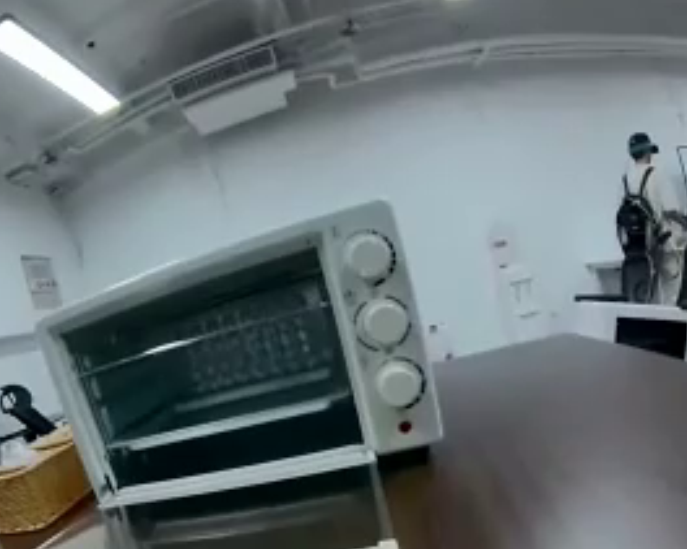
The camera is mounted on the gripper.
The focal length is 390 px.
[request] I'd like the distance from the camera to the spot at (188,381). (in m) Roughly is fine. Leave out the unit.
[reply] 0.6
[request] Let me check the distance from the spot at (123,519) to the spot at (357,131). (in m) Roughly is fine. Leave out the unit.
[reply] 4.0
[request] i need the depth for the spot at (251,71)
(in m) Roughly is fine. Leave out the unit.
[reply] 3.2
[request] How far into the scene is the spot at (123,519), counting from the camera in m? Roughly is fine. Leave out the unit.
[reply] 0.4
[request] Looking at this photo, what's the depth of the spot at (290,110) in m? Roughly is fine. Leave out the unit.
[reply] 4.0
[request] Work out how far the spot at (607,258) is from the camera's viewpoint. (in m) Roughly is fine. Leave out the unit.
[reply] 3.9
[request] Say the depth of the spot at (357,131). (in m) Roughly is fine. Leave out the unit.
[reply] 4.0
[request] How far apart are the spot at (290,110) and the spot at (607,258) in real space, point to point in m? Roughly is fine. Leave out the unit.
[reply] 3.4
